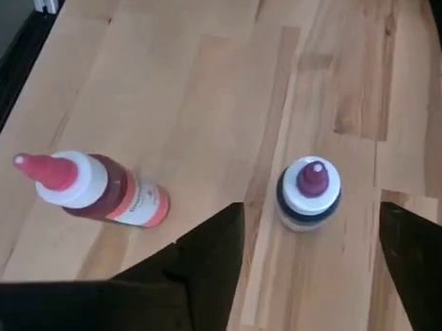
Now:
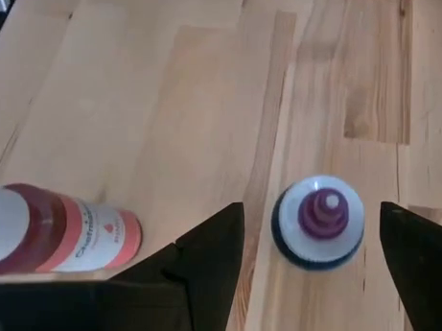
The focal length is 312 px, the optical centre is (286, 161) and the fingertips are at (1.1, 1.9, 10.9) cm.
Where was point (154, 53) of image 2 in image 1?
[180, 56]
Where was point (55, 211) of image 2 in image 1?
[121, 176]
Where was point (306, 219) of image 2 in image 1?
[299, 182]
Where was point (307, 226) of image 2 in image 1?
[299, 187]
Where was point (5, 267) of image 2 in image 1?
[89, 211]
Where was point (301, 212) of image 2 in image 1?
[296, 178]
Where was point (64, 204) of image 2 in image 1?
[126, 173]
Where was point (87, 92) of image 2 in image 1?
[124, 87]
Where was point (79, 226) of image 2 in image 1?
[134, 188]
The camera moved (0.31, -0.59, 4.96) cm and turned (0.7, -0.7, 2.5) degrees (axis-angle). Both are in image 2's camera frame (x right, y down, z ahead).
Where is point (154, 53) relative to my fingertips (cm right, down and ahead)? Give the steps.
Match in image 1: (180, 56)
Lens distortion: small
Corrected for the turn = (180, 56) rotated by (-0.7, 0.7, -2.5) degrees = (180, 65)
Shift in x = 180 - 154 = 26 px
Pixels from centre = 180 - 286 = -106 px
Depth = (focal length * move right - pixels from centre * move ahead) / shift = (312 * 0.31 - (-106) * 4.96) / 26 = (96.72 - (-525.76)) / 26 = 622.48 / 26 = 23.9 cm
Right of the camera = (x - centre x) * depth / focal length = (154 - 286) * 23.9 / 312 = -10.1 cm
Down from the camera = (y - centre y) * depth / focal length = (53 - 161) * 23.9 / 312 = -8.3 cm
Offset = (right, down, depth) - fingertips = (-10.1, -8.3, 23.9) - (1.1, 1.9, 10.9) = (-11.2, -10.2, 13.0) cm
Is that point where the fingertips would close? no
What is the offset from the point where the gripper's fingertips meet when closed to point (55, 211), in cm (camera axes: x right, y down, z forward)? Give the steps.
Match in image 1: (121, 176)
Lens distortion: small
Corrected for the turn = (121, 176) rotated by (-0.7, 0.7, -2.5) degrees = (127, 187)
Shift in x = 127 - 55 = 72 px
Pixels from centre = 127 - 286 = -159 px
Depth = (focal length * move right - pixels from centre * move ahead) / shift = (312 * 0.31 - (-159) * 4.96) / 72 = (96.72 - (-788.64)) / 72 = 885.36 / 72 = 12.3 cm
Right of the camera = (x - centre x) * depth / focal length = (55 - 286) * 12.3 / 312 = -9.1 cm
Down from the camera = (y - centre y) * depth / focal length = (211 - 161) * 12.3 / 312 = 2.0 cm
Offset = (right, down, depth) - fingertips = (-9.1, 2.0, 12.3) - (1.1, 1.9, 10.9) = (-10.2, 0.1, 1.4) cm
Is that point where the fingertips would close? no
